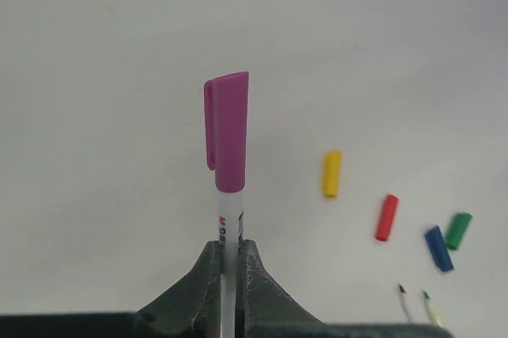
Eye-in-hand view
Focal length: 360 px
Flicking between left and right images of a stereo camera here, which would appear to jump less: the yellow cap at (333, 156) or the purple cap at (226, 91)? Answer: the yellow cap
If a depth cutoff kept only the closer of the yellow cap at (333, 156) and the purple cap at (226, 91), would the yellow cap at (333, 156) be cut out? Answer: yes
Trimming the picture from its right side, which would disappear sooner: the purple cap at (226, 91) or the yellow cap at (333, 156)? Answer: the yellow cap
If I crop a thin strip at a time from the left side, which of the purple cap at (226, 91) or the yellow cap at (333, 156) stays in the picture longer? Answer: the yellow cap
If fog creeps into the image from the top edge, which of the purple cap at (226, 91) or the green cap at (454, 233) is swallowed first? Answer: the purple cap
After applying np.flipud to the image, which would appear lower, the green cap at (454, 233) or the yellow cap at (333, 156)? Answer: the yellow cap
